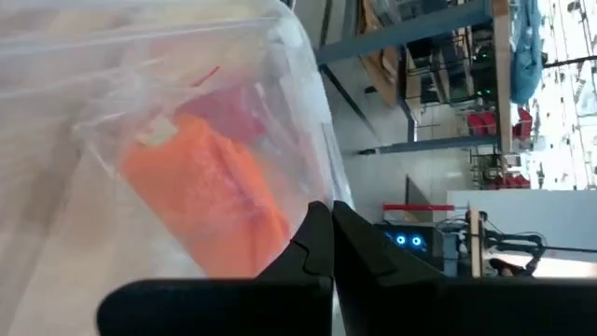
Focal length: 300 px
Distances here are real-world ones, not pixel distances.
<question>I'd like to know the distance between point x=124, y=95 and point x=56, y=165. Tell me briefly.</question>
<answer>Straight-line distance, point x=124, y=95 to point x=56, y=165: 0.2 feet.</answer>
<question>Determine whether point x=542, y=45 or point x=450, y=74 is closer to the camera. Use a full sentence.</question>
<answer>From the camera's viewpoint, the closer of point x=542, y=45 and point x=450, y=74 is point x=542, y=45.</answer>
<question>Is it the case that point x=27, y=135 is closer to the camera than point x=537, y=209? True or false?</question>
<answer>True.</answer>
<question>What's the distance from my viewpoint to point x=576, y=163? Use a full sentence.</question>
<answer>Along the camera's viewing axis, point x=576, y=163 is 12.6 feet out.</answer>
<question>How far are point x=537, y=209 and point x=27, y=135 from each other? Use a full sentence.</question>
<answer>distance from point x=537, y=209 to point x=27, y=135 is roughly 15.6 feet</answer>
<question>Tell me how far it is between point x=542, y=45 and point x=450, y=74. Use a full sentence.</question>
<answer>The vector from point x=542, y=45 to point x=450, y=74 has a length of 3.2 feet.</answer>
